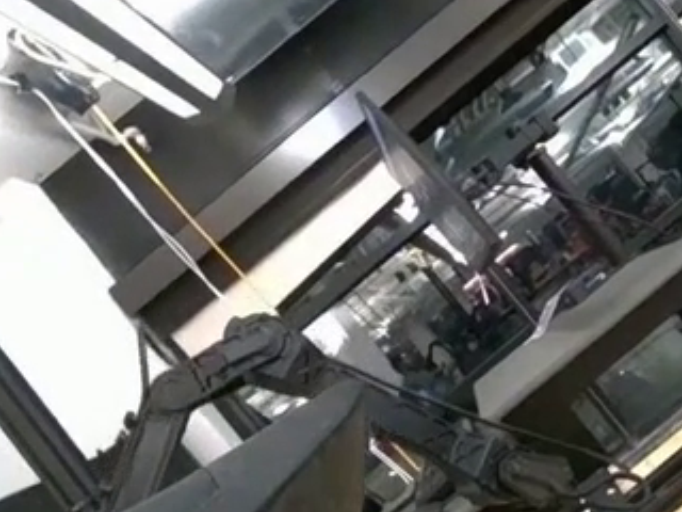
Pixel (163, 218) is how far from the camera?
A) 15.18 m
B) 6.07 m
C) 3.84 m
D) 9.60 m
C
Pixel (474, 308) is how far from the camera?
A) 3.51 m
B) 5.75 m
A
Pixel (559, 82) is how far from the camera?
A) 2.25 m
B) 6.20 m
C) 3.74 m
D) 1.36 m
C
